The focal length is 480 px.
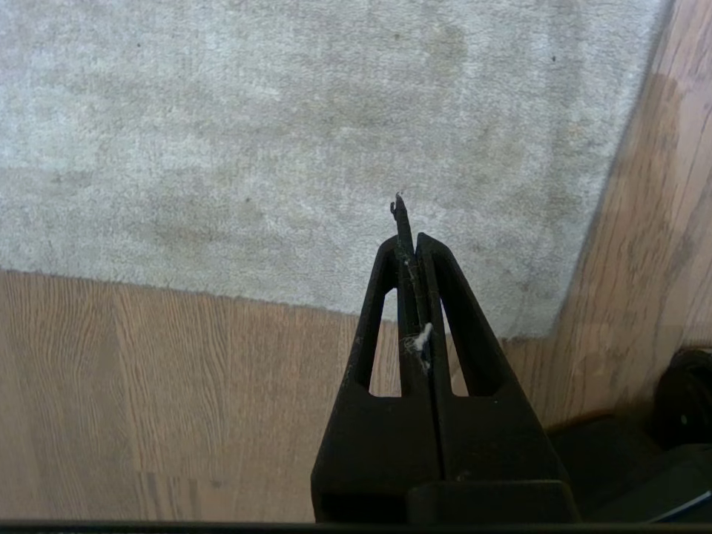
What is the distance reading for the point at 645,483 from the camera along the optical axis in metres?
0.359

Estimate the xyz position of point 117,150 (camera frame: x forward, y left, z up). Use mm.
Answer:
(468, 226, 111)

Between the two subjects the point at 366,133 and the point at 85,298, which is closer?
the point at 366,133

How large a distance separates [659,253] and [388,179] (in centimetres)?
28.6

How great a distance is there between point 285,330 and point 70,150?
0.903 ft

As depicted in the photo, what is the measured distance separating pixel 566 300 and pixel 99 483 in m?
0.638

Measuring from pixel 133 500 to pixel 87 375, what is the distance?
0.202 meters

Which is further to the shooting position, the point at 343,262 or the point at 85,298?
the point at 85,298

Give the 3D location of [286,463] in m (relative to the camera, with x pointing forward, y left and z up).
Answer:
(0.616, 0.087, -0.250)

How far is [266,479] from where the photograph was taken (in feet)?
2.061

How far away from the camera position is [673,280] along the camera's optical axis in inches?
19.16

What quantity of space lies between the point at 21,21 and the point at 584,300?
1.943ft

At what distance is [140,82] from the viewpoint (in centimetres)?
44.2

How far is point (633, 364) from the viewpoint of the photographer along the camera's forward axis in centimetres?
52.8

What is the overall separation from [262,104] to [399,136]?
12.7 centimetres

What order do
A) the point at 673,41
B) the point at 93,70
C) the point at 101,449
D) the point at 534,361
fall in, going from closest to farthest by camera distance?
the point at 673,41 < the point at 93,70 < the point at 534,361 < the point at 101,449

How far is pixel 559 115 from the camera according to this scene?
0.423 m

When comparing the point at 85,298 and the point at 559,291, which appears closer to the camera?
the point at 559,291

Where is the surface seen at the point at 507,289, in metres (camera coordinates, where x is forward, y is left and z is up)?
(0.477, -0.152, -0.022)

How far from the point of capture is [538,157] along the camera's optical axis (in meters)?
0.438

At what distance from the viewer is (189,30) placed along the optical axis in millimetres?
421

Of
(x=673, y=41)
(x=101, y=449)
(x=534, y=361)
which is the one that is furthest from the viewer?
(x=101, y=449)

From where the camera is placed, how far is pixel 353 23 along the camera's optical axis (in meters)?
0.410
